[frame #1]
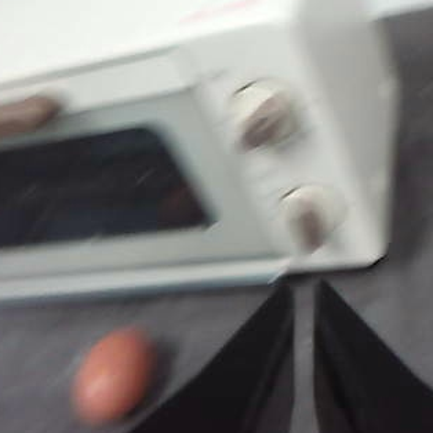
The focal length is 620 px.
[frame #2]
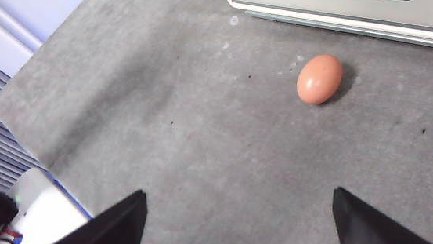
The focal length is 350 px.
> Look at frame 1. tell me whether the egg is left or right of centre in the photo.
left
